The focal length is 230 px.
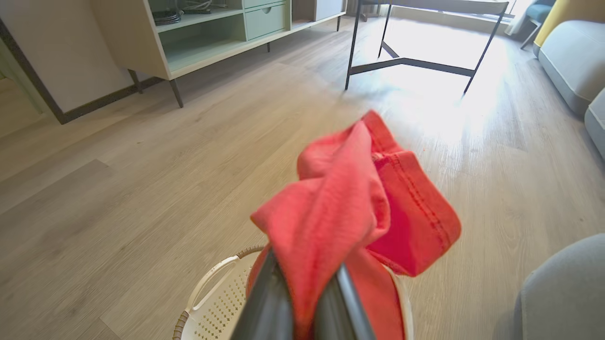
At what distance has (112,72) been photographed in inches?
44.51

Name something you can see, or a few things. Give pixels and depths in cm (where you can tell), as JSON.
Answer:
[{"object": "clothing", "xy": [350, 208]}, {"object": "seat", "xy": [563, 287]}, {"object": "basket", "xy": [208, 301], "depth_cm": 40.4}]

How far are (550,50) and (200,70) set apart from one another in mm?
2468

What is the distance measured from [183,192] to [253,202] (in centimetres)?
23.7

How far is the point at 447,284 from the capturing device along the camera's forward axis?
1.775 feet

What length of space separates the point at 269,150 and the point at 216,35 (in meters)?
1.025

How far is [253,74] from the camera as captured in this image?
1.485m

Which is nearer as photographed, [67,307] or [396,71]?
[67,307]

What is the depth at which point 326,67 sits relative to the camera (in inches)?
61.61

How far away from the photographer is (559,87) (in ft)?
4.316

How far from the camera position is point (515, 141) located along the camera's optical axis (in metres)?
0.966

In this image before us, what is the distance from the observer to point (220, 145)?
0.938 meters

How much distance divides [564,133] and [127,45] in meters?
2.025

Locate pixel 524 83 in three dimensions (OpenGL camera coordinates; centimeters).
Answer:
(141.0, 53.9, -142.4)

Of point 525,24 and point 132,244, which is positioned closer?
point 132,244

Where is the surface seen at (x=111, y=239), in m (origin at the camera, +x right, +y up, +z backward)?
(-0.522, -0.195, -0.622)

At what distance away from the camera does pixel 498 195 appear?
2.451 ft

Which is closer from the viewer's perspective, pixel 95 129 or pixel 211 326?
pixel 211 326
